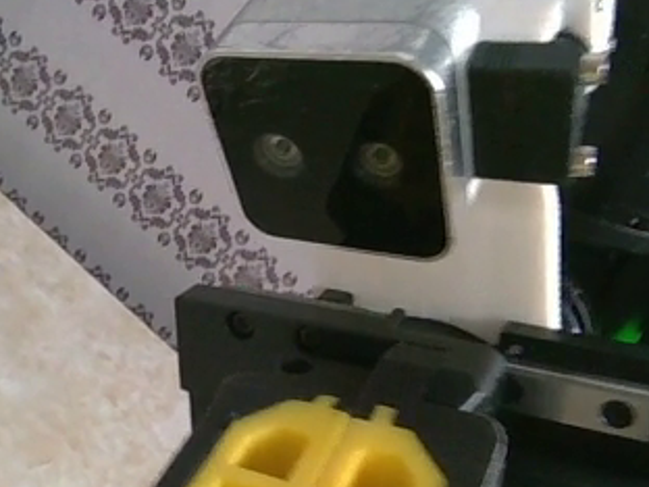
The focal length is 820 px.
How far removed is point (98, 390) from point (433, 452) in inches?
21.36

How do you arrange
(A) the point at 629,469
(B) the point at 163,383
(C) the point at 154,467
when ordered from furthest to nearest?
(B) the point at 163,383 → (C) the point at 154,467 → (A) the point at 629,469

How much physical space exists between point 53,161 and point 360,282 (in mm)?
696

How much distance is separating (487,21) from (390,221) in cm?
3.9

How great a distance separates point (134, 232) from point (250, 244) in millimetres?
123

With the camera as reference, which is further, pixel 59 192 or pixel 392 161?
pixel 59 192

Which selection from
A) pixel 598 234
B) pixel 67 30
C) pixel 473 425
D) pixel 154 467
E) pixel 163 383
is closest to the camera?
pixel 473 425

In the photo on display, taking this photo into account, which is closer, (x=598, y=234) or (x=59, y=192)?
(x=598, y=234)

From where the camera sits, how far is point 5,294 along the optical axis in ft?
2.113

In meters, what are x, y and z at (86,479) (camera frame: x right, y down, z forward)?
(-0.167, 0.166, 0.553)

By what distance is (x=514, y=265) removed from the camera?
161mm

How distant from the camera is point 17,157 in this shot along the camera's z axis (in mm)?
817

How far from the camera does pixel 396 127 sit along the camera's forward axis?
134 millimetres

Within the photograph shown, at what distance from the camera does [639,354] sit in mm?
156

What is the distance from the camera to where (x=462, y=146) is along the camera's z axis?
14.0 centimetres

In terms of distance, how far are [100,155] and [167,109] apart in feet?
0.283

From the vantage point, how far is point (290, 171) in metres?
0.152

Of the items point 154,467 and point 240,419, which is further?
point 154,467

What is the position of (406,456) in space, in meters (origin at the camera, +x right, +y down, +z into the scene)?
(0.013, 0.035, 0.134)

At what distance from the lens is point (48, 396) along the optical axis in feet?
1.938

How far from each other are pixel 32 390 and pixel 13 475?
83mm

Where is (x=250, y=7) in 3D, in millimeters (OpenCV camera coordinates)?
(-13, -42, 147)

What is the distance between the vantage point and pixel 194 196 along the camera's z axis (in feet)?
2.555
